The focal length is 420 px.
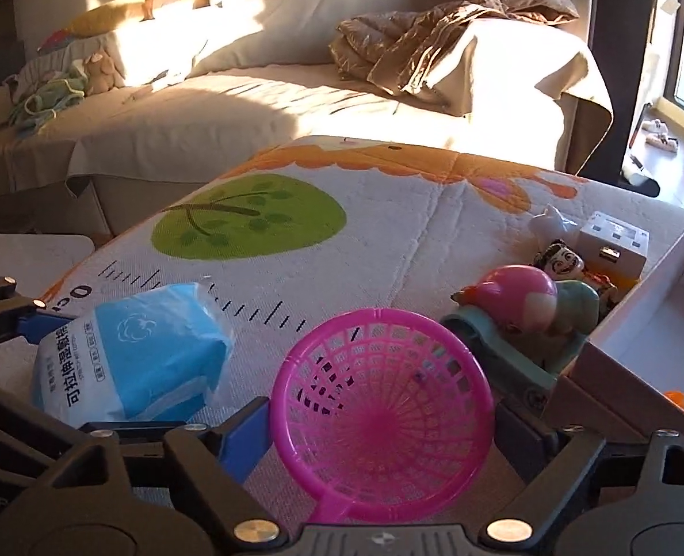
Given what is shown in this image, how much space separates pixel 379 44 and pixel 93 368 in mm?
1095

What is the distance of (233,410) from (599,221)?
0.269 meters

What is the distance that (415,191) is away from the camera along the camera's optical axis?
1.169 ft

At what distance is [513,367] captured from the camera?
17.5 cm

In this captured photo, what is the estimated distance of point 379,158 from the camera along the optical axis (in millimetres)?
420

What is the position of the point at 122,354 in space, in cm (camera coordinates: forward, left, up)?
(16.0, 9.2, -3.0)

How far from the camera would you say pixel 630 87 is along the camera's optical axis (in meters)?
1.084

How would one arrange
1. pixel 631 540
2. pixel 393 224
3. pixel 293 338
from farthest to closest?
pixel 393 224, pixel 293 338, pixel 631 540

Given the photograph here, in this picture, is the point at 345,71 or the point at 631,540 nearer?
the point at 631,540

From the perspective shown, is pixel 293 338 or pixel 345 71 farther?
pixel 345 71

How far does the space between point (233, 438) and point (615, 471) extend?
8.9cm

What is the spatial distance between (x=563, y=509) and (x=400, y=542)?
28 millimetres

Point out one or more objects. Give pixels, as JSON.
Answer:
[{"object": "pink plastic strainer", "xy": [383, 414]}]

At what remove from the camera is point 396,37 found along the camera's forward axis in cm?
101.4

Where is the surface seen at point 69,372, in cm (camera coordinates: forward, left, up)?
(15.2, 11.6, -3.7)

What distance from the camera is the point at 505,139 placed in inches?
32.56

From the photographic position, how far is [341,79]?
1075 millimetres

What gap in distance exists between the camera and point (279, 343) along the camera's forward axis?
225mm
